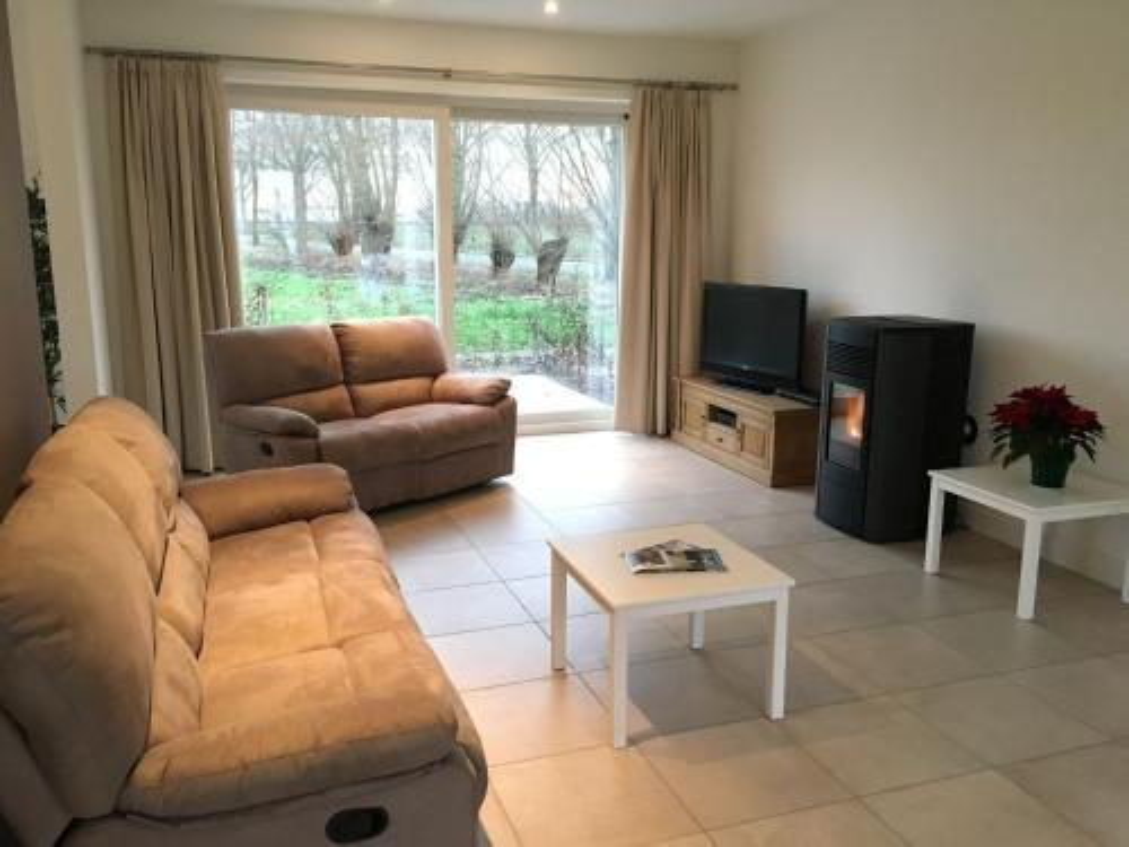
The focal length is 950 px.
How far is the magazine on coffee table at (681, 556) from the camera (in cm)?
286.7
